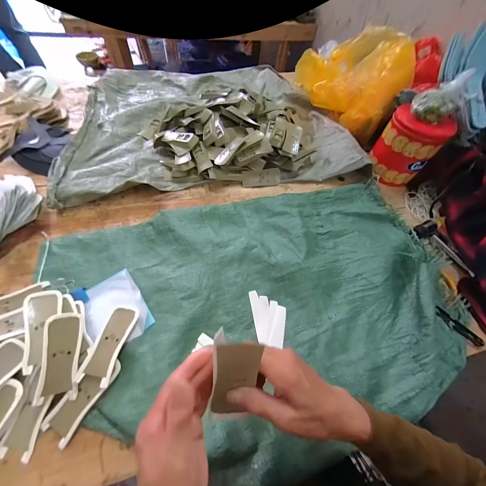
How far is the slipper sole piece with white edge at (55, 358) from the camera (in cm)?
33.8
